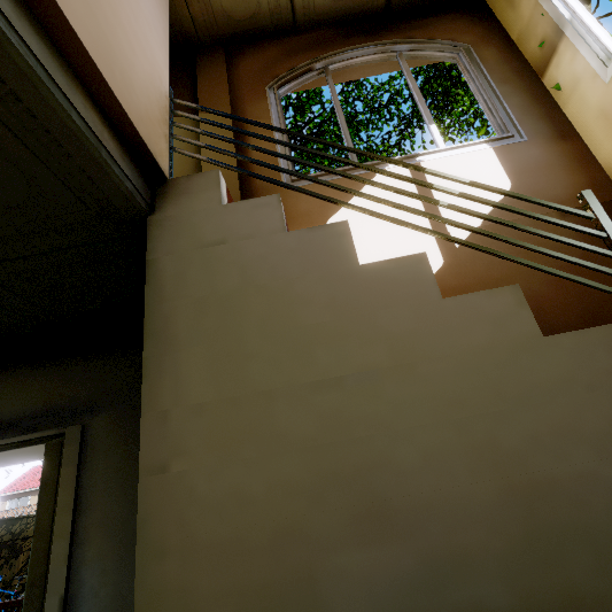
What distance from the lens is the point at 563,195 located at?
2655 millimetres

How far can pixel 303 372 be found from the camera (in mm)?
1327

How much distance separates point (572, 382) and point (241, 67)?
395cm

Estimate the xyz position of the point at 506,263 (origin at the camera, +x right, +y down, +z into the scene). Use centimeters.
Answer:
(137, -29, 249)

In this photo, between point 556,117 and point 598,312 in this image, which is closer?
point 598,312

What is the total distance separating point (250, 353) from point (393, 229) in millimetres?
1741

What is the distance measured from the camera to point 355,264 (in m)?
1.48

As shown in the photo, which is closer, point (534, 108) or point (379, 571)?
point (379, 571)

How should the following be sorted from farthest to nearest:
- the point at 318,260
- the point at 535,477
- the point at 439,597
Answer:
1. the point at 318,260
2. the point at 535,477
3. the point at 439,597

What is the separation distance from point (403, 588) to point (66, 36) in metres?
1.98

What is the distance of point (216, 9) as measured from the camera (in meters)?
3.53

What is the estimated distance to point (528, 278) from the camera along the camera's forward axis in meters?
2.43

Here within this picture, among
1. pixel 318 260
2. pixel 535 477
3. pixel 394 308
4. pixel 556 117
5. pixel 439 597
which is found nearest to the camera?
pixel 439 597

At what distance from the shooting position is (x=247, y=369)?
136 cm

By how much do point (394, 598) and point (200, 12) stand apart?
15.2 ft

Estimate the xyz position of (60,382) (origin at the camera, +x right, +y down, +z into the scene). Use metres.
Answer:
(-1.65, 0.51, 2.50)

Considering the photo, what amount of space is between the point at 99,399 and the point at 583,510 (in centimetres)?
254

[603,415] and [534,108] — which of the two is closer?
[603,415]

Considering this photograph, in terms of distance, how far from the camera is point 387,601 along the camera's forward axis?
1.04 m

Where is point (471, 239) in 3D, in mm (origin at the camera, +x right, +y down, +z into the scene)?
(1179, -478, 2595)

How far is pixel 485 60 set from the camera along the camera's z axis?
3.33 m

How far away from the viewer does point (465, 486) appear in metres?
1.13

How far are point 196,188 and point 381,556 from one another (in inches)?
63.7
